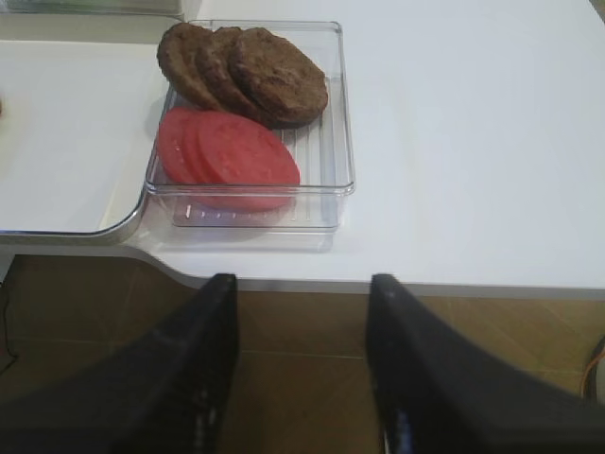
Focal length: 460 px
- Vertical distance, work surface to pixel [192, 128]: 2 in
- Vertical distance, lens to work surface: 11 in
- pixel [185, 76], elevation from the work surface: 2 in
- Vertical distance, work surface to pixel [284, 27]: 2 in
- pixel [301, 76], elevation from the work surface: 1 in
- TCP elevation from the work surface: 6 in
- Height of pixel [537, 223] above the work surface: 0 in
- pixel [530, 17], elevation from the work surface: 0 in
